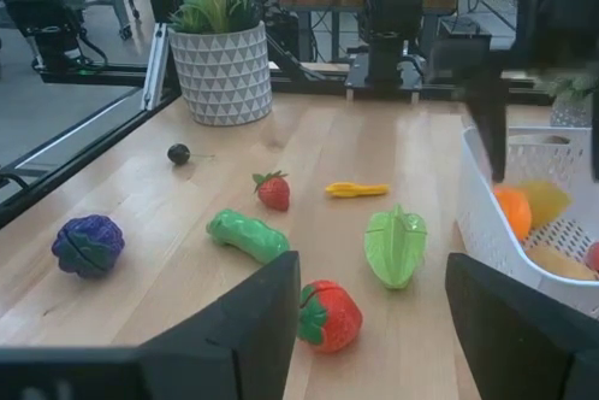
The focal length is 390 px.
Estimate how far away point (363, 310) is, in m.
0.29
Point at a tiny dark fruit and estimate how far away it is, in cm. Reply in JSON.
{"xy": [179, 152], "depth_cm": 46.6}
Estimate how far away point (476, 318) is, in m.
0.09
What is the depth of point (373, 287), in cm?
31.4
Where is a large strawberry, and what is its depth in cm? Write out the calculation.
Position in the image: (328, 311)
Edges: (327, 352), (333, 283)
Apparent size = sqrt((333 - 327)^2 + (352 - 283)^2) = 69 px
Physical size ≈ 4.4 cm
Distance from the camera = focal length * physical size / apparent size = 390 * 4.4 / 69 = 24.9 cm
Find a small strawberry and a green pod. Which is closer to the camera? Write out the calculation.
Small strawberry: at (272, 188), depth ≈ 38.8 cm
Green pod: at (235, 229), depth ≈ 33.5 cm
Depths: 33.5 < 38.8
Answer: green pod
